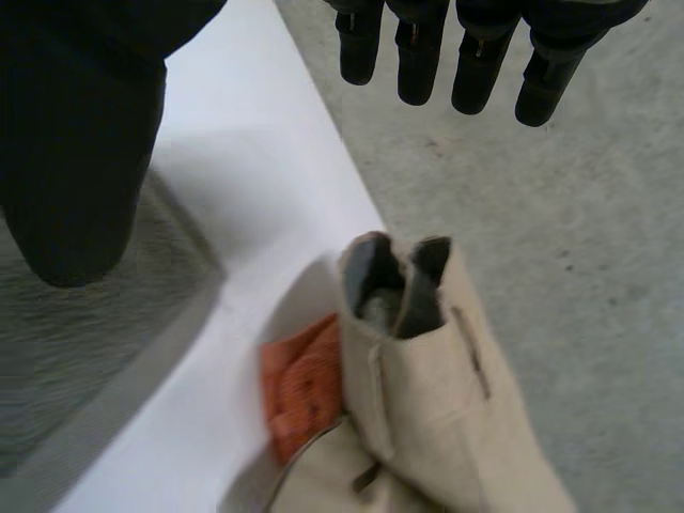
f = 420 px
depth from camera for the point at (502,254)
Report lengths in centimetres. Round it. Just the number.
59
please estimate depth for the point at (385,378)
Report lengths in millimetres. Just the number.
164
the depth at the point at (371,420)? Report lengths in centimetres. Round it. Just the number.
18
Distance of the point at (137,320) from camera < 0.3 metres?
yes
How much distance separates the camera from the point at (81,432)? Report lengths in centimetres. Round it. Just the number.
15
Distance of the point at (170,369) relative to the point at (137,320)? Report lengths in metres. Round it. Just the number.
0.03
